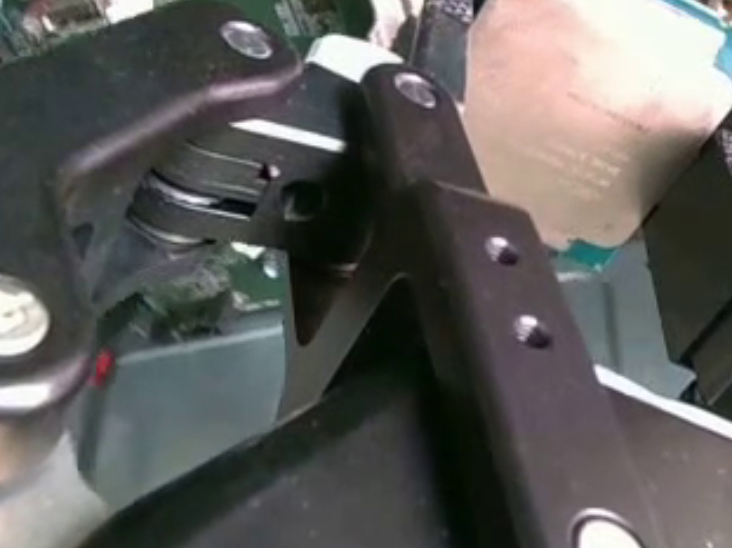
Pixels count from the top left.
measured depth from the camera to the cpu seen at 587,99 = 14 cm
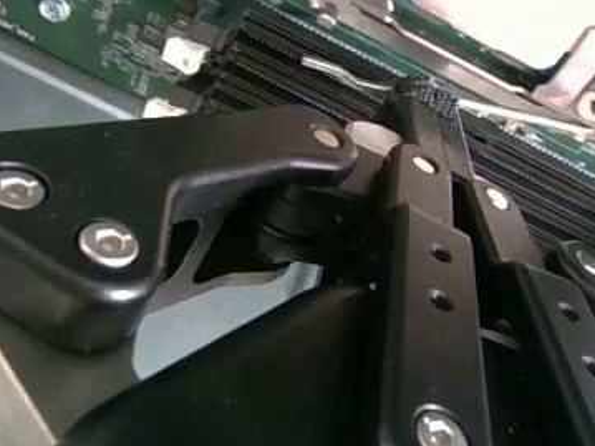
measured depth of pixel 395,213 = 10 cm
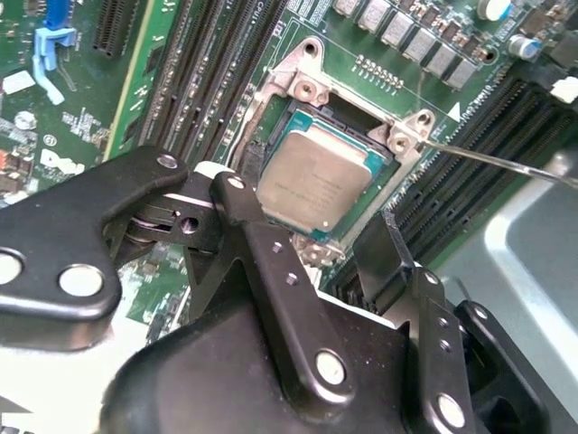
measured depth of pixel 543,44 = 13 cm
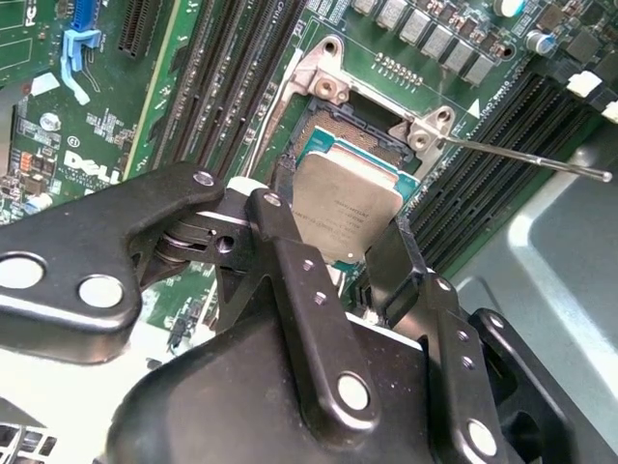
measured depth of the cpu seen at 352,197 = 15 cm
